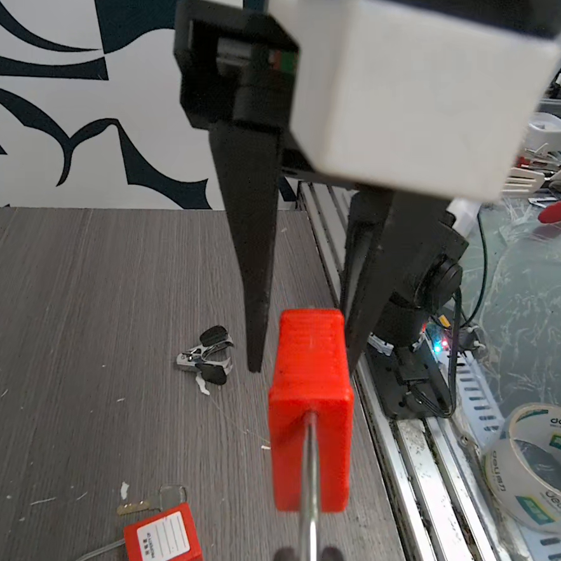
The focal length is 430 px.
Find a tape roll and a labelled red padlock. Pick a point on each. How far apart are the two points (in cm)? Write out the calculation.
Tape roll: pixel (553, 509), depth ≈ 32.2 cm
Labelled red padlock: pixel (312, 385), depth ≈ 10.3 cm
Gap across the image ≈ 21.8 cm
Depth gap = 32.2 - 10.3 = 21.9 cm
Distance = sqrt(gap across the image^2 + depth gap^2) = sqrt(21.8^2 + 21.9^2) = 30.9 cm
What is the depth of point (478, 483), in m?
0.37
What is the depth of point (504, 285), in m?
0.56
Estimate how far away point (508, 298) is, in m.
0.54
